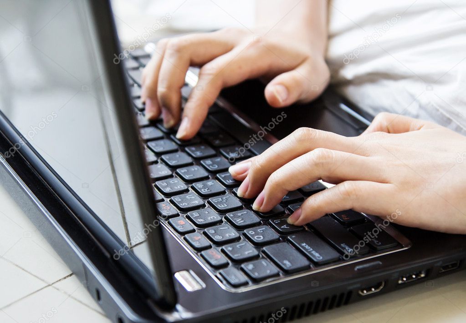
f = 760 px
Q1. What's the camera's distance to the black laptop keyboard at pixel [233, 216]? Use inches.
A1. 20.1

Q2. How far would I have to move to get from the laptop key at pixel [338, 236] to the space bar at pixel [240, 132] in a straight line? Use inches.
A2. 6.2

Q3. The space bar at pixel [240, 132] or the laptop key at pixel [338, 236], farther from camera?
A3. space bar

